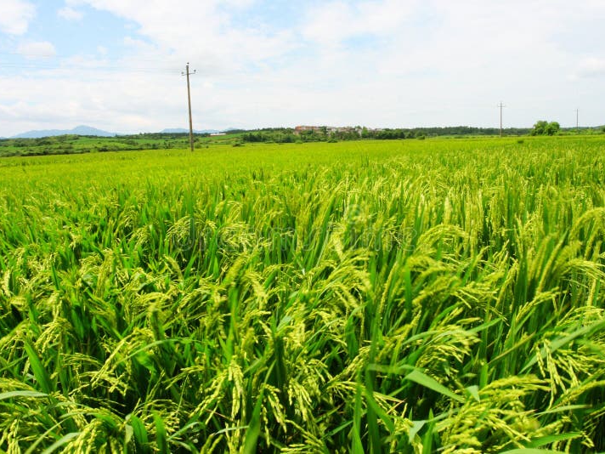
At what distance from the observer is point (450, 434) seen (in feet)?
2.43

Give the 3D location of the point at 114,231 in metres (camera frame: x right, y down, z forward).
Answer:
(-1.44, 0.04, 2.61)

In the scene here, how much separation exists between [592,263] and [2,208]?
4223mm

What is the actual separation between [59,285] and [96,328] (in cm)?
33

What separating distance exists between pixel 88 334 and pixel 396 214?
1519 millimetres

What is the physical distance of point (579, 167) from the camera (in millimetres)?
4836

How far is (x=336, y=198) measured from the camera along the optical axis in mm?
2460

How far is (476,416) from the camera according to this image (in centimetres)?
73

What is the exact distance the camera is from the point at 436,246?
5.24 feet

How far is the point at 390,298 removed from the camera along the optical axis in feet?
3.29

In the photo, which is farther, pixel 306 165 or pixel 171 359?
pixel 306 165

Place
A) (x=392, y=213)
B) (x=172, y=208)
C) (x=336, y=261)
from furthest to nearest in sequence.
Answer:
(x=172, y=208)
(x=392, y=213)
(x=336, y=261)

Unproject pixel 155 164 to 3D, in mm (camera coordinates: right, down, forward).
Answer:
(-5065, -2158, 11788)

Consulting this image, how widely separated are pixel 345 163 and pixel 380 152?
289 inches

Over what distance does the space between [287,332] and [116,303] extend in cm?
80

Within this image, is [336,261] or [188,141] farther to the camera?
[188,141]

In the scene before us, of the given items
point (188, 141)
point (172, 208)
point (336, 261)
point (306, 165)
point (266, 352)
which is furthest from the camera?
point (188, 141)

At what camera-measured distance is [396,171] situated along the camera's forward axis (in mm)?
4756

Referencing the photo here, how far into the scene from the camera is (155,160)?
1710 centimetres

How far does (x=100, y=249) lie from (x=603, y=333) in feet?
7.13

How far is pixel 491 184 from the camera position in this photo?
10.9 ft

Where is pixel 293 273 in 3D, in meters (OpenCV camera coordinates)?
(-0.04, 0.21, 1.55)

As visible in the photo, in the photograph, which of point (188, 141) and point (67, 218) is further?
point (188, 141)
